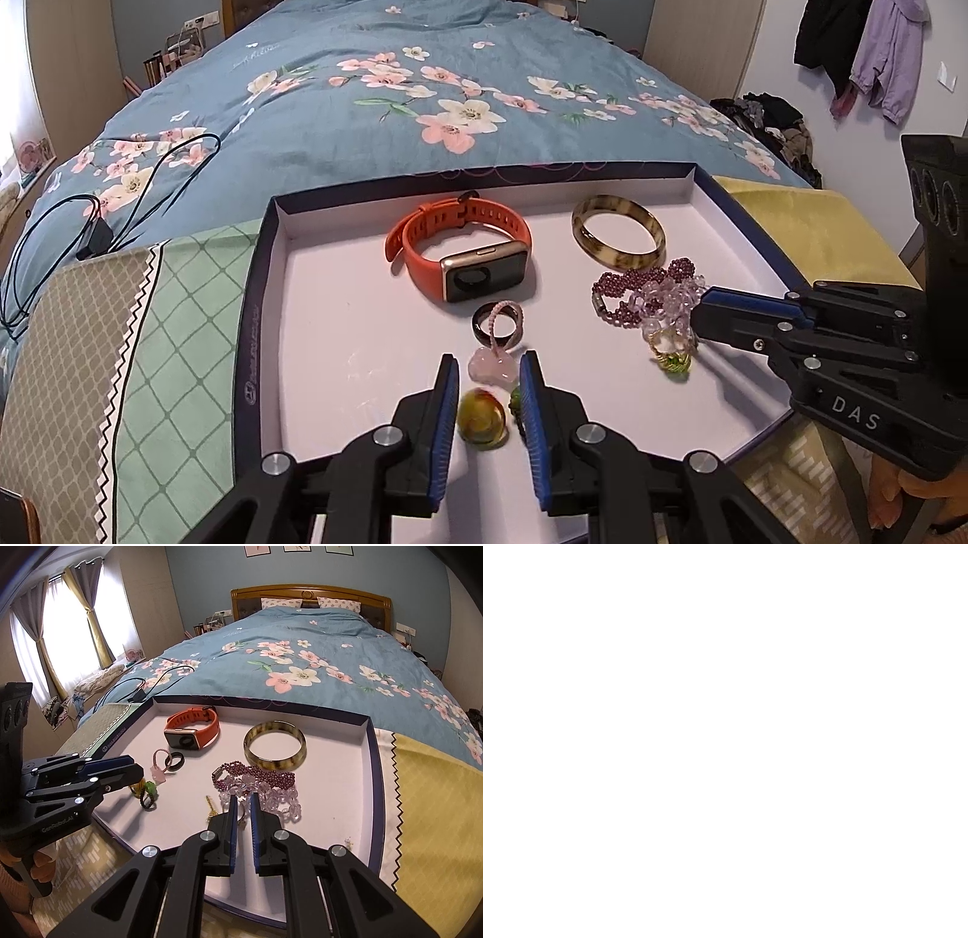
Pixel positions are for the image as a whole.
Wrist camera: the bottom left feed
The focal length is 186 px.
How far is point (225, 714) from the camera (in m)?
0.22
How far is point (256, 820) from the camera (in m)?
0.09
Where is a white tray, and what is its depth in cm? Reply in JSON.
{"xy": [374, 757], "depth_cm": 12.8}
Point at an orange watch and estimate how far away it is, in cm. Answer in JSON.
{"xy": [193, 730], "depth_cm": 18.4}
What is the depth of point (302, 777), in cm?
15.6
